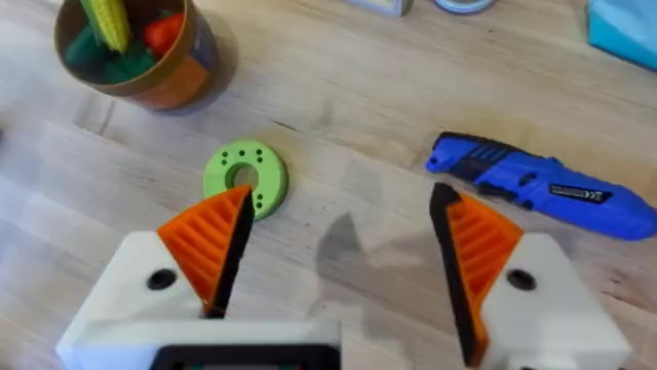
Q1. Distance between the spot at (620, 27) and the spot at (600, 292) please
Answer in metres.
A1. The spot at (620, 27) and the spot at (600, 292) are 0.25 metres apart.

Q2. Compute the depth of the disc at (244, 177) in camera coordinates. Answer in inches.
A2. Along the camera's viewing axis, the disc at (244, 177) is 16 inches out.

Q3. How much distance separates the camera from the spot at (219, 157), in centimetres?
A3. The spot at (219, 157) sits 41 centimetres from the camera.

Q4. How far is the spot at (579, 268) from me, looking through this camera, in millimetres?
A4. From the lens, the spot at (579, 268) is about 357 millimetres away.

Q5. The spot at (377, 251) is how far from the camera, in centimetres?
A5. The depth of the spot at (377, 251) is 39 centimetres.

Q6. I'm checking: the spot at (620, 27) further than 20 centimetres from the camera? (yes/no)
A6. Yes.

